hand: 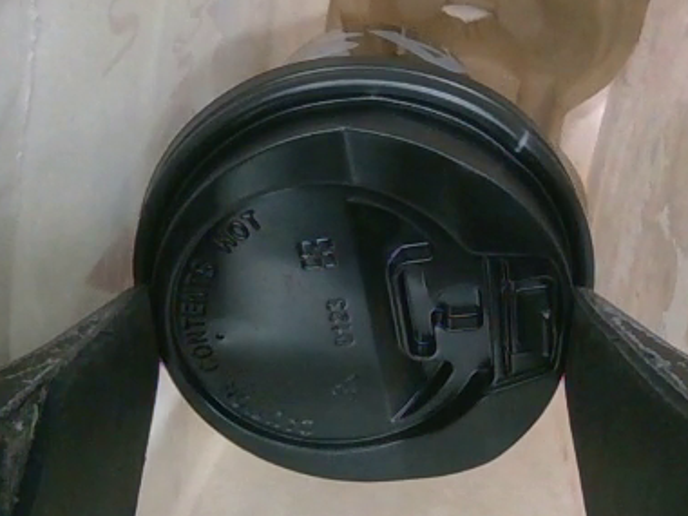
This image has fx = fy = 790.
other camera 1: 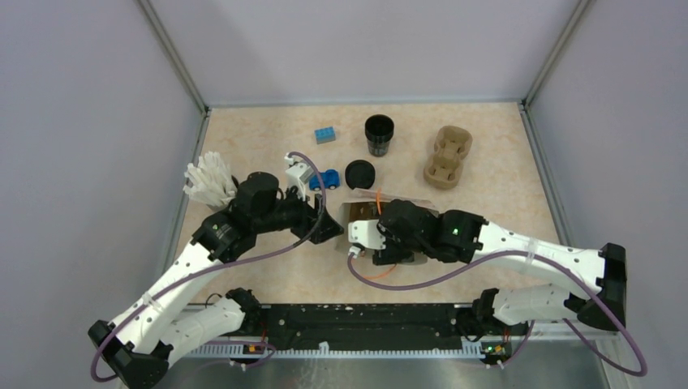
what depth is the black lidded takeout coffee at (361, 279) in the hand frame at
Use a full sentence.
The camera is separated from the black lidded takeout coffee at (361, 279) in the hand frame by 14.0 centimetres.

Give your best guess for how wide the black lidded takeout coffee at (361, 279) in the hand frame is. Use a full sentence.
The real-world width of the black lidded takeout coffee at (361, 279) in the hand frame is close to 8.2 centimetres.

